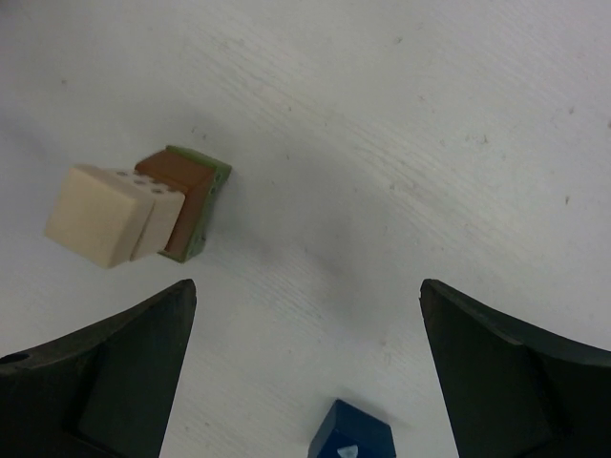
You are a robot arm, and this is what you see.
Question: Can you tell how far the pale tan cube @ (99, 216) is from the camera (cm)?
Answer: approximately 13.7cm

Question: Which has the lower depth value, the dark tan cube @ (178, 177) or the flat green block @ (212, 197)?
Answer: the dark tan cube

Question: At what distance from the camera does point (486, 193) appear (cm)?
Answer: approximately 21.5cm

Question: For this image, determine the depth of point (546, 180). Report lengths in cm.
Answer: approximately 21.1cm

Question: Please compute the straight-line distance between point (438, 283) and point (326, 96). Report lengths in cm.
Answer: approximately 13.2cm

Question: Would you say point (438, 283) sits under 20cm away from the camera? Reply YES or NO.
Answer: YES

